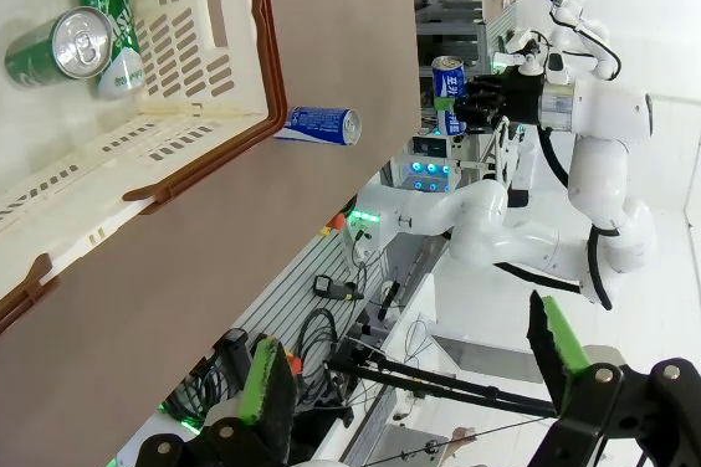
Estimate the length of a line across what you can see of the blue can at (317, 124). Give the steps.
Real size ≈ 5.0 cm
Edge pixels: (317, 142), (318, 107)
Size in pixels = √((318 - 317)² + (142 - 107)²) = 35 px
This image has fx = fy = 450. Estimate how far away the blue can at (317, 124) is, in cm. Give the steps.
Depth = focal length × real size / size in pixels = 450 × 5.0 / 35 = 64.3 cm
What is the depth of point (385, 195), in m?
1.176
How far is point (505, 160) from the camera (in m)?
2.940
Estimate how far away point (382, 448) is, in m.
1.295
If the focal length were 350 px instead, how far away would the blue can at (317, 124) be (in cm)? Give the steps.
Depth = focal length × real size / size in pixels = 350 × 5.0 / 35 = 50.0 cm
